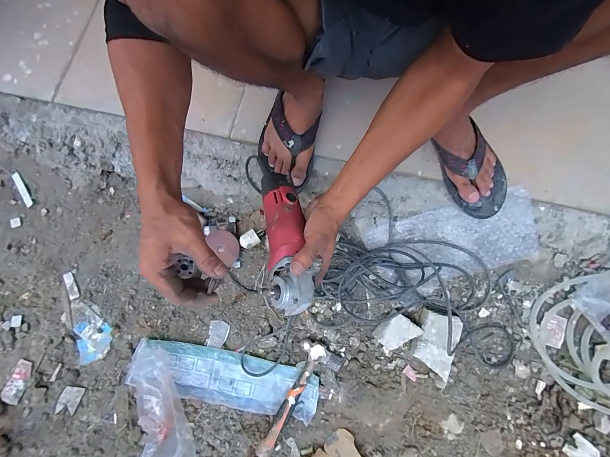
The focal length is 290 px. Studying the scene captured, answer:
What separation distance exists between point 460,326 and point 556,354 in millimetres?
219

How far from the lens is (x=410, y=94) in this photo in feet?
1.24

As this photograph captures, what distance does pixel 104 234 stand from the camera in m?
0.72

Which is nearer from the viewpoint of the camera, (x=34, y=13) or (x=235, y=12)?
(x=235, y=12)

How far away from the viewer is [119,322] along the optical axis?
0.69m

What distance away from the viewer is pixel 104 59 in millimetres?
651

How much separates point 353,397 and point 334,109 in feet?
2.06

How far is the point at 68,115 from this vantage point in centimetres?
63.4

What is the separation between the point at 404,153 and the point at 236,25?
26.1cm

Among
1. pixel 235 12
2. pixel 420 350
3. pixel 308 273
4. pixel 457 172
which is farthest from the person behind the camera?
pixel 420 350

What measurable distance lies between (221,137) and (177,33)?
41.7 centimetres

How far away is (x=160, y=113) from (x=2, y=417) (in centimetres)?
81.2

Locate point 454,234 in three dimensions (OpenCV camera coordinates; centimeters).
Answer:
(31.8, 1.3, 60.8)

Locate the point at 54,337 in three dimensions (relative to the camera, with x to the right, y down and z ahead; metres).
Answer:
(-0.602, 0.262, 0.686)

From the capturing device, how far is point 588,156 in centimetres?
58.5

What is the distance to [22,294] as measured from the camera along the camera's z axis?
0.71m

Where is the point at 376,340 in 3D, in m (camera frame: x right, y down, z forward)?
(0.159, 0.250, 0.639)

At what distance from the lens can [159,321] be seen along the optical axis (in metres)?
0.69

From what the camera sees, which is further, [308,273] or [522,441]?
[522,441]

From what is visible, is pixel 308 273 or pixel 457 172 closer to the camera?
pixel 308 273

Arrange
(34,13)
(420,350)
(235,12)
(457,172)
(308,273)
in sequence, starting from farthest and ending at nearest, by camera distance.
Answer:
1. (34,13)
2. (420,350)
3. (457,172)
4. (308,273)
5. (235,12)

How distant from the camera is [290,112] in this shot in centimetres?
54.0

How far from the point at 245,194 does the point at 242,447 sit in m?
0.56
